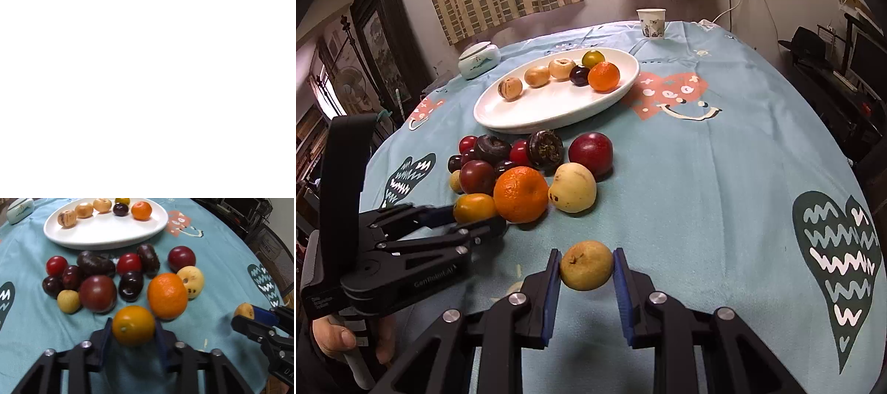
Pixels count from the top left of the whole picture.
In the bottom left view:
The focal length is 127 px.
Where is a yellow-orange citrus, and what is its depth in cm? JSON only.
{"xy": [134, 325], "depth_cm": 9.3}
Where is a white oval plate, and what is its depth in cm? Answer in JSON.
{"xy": [108, 228], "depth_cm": 22.0}
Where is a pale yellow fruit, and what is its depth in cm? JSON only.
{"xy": [191, 281], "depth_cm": 13.0}
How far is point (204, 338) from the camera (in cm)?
12.1
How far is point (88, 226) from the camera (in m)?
0.223
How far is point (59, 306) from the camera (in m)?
0.118
